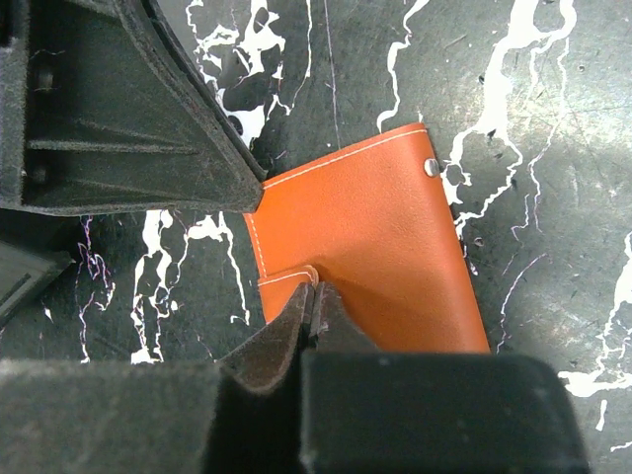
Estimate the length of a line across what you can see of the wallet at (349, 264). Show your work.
True size ~ 7.8 cm
Endpoints: (259, 290), (456, 235)
Apparent size = sqrt((456 - 259)**2 + (290 - 235)**2) = 205 px
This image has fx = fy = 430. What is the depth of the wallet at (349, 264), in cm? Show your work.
Distance from the camera = focal length * true size / apparent size = 430 * 7.8 / 205 = 16.4 cm
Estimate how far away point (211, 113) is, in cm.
13.9
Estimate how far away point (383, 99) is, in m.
0.16
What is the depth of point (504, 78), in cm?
14.2
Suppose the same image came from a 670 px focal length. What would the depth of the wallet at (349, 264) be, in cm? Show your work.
Distance from the camera = focal length * true size / apparent size = 670 * 7.8 / 205 = 25.5 cm
